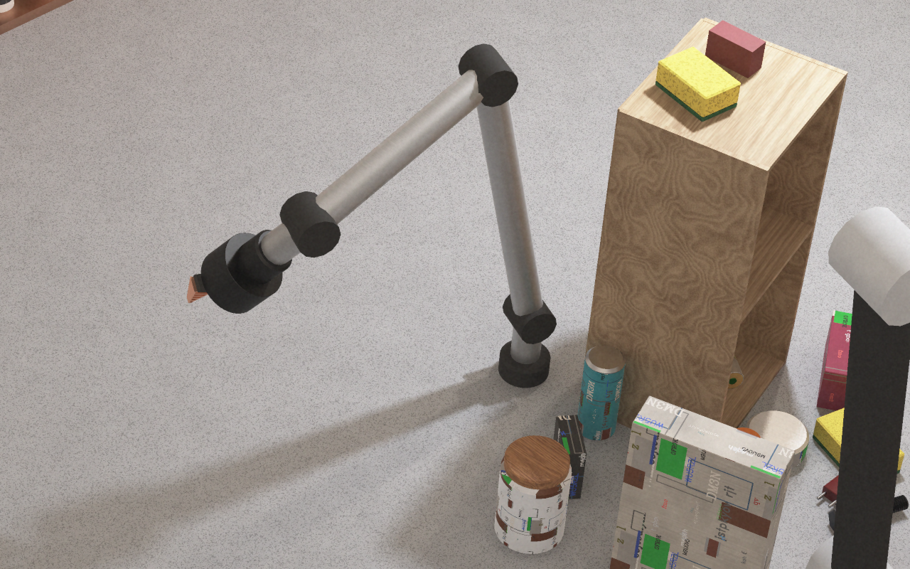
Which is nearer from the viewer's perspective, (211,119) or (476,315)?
(476,315)

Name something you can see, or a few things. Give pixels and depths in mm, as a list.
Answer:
- sponge (697, 84): 2811 mm
- block (735, 49): 2877 mm

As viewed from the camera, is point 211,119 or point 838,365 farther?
point 211,119

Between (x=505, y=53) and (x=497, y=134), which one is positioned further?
(x=505, y=53)

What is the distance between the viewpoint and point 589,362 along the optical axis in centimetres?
303.4

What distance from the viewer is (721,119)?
2.823 meters

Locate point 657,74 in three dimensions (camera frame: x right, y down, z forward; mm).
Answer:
(249, -258, 2852)

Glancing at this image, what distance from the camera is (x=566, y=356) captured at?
323.2 cm

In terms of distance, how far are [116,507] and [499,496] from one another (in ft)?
1.612

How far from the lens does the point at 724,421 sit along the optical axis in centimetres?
314.5

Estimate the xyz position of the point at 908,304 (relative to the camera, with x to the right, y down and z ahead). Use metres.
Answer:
(0.459, 0.020, 2.355)

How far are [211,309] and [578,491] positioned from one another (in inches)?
23.71

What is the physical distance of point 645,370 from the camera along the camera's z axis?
3.056 meters

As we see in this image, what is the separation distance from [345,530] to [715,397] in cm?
50.7

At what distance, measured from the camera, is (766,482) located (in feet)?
8.851

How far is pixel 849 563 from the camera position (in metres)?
2.693

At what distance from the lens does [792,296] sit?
10.371 feet

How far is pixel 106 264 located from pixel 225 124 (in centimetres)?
36.1
